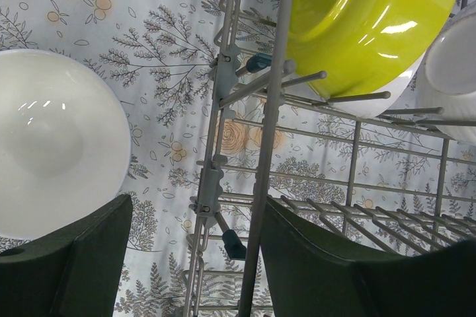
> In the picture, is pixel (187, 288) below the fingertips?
Yes.
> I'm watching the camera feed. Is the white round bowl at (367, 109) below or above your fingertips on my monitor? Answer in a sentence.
In the shot, the white round bowl at (367, 109) is above the fingertips.
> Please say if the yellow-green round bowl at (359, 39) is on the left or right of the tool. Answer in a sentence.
Relative to the gripper, the yellow-green round bowl at (359, 39) is on the right.
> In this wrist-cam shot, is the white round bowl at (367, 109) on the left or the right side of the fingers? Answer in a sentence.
The side of the gripper that the white round bowl at (367, 109) is on is the right.
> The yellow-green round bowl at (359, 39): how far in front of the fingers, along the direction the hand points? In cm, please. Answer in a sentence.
Along the gripper's pointing direction, the yellow-green round bowl at (359, 39) lies ahead of the fingertips by 7.7 cm.
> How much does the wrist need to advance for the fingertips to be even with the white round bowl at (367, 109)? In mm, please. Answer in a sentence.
For the fingertips to be even with the white round bowl at (367, 109), the arm must advance 84 mm.
